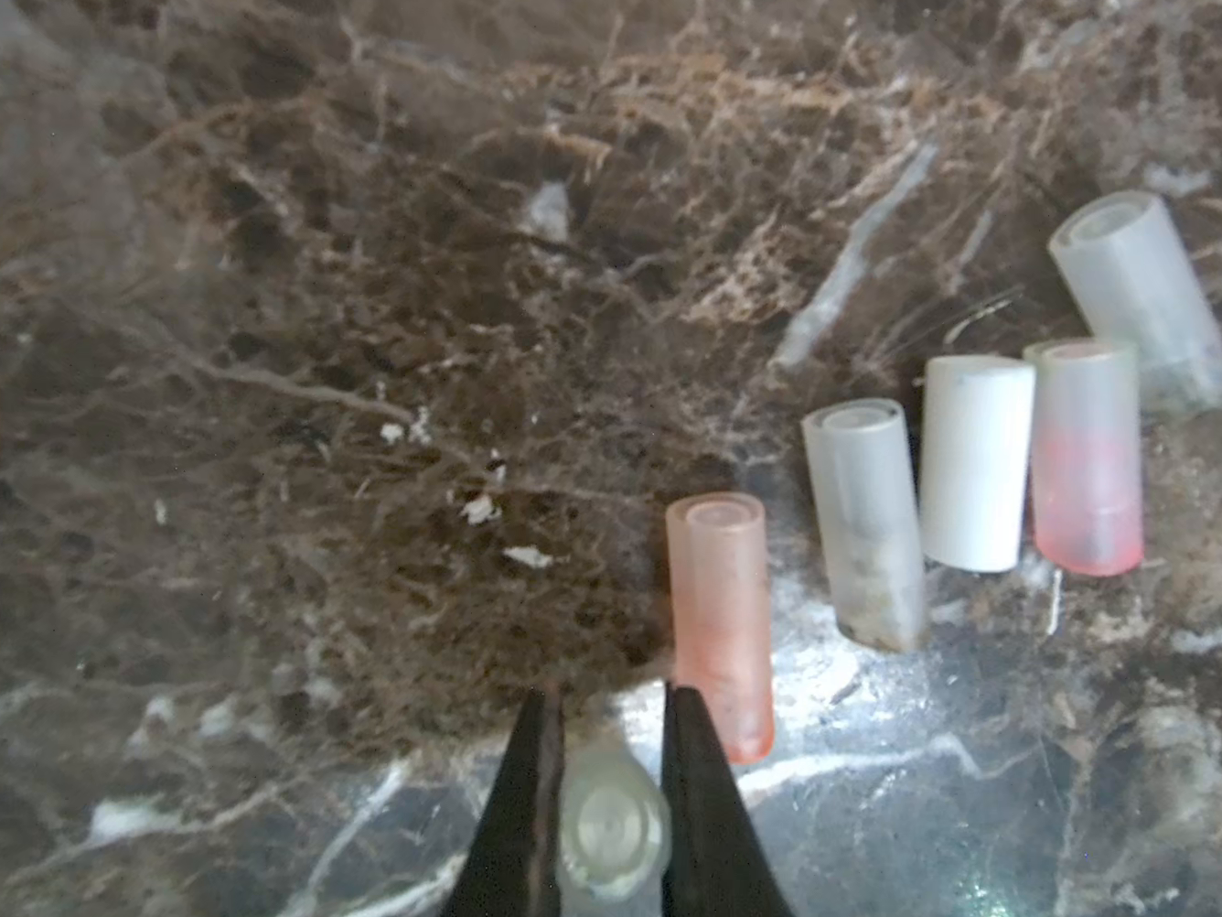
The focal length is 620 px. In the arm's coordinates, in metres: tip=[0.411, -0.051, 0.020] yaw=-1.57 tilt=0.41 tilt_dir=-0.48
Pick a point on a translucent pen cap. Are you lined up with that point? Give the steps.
Translucent pen cap: pixel (1120, 254)
Spot straight below the gripper: (610, 723)
Gap right in the picture ≈ 0.082 m
Gap up in the picture ≈ 0.068 m
Picture right, in the arm's axes = (cos(yaw), sin(yaw)) = (cos(-1.57), sin(-1.57)) = (0.001, -1.000)
Picture up, in the arm's axes = (-sin(yaw), cos(yaw)) = (1.000, 0.001)
Move = gap right × picture right + gap up × picture up = 0.082 × (0.001, -1.000) + 0.068 × (1.000, 0.001) = (0.068, -0.082) m
Goal = tip + move = (0.411, -0.051) + (0.068, -0.082) = (0.479, -0.133) m
Distance to move = √(0.068² + (-0.082)²) = 0.107 m
Lined up (within 0.02 m)? 0.107 ≥ 0.02, so no
